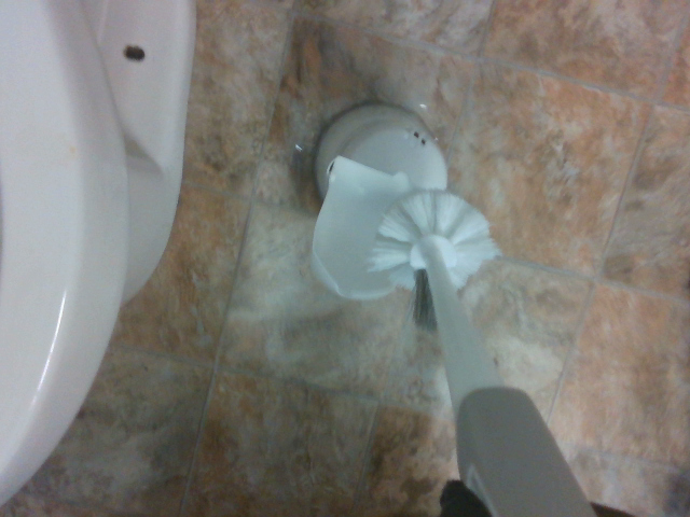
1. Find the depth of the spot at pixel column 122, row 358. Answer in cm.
74.2
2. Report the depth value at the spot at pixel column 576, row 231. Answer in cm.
73.2
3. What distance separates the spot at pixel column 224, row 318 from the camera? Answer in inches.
29.0
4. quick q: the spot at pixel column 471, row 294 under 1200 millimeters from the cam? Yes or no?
Yes
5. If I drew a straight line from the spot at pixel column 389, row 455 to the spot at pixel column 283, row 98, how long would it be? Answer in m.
0.428
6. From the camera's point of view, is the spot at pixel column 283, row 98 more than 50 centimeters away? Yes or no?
Yes
